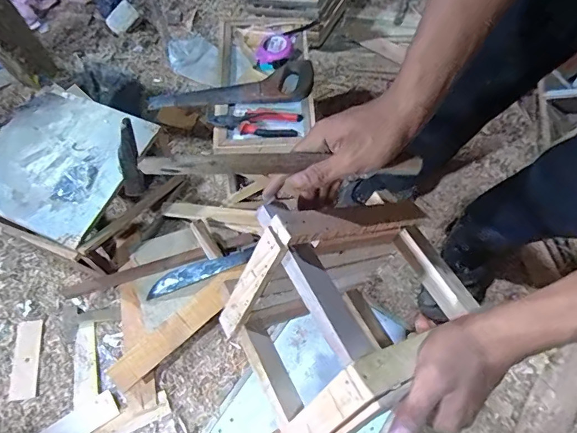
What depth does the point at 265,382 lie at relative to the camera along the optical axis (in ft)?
1.41

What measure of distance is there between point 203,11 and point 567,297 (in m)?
1.42

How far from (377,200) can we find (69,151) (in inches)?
26.94

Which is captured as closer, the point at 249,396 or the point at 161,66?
the point at 249,396

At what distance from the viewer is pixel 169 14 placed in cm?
138.6

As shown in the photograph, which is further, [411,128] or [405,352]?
[411,128]

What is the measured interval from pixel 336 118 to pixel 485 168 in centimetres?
80.5

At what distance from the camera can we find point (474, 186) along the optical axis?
1.05 meters

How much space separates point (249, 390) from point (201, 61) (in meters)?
1.01

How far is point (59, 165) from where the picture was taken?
86.1 centimetres

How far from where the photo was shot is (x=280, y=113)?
0.86 m

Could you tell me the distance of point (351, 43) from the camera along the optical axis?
131.5cm

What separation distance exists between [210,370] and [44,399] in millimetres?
342

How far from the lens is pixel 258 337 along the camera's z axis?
0.45 meters

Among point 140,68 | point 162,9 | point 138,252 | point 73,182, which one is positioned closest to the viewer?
point 73,182

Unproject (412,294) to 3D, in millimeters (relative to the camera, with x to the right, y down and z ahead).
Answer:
(268, 168, 914)

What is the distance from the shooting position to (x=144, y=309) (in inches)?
34.71

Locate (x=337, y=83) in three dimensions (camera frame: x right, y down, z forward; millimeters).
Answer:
(138, -377, 1224)

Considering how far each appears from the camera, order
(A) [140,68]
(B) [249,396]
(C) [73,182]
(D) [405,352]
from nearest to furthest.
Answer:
(D) [405,352] < (B) [249,396] < (C) [73,182] < (A) [140,68]

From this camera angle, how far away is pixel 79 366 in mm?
859

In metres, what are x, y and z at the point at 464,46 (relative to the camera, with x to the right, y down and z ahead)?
(0.145, -0.140, 0.359)

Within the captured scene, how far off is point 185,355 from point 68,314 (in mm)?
278
